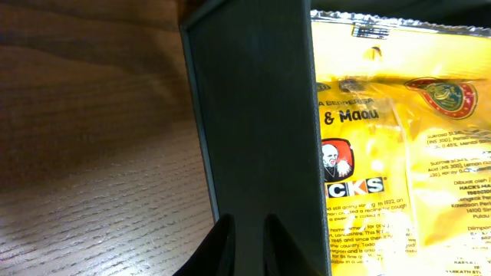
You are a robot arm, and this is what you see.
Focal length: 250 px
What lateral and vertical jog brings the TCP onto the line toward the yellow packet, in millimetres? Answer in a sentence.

Lining the jaws up with the yellow packet requires a translation of 69 mm right and 33 mm up.

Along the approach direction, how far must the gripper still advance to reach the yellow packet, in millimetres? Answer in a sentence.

The gripper's remaining advance to be level with the yellow packet is 28 mm.

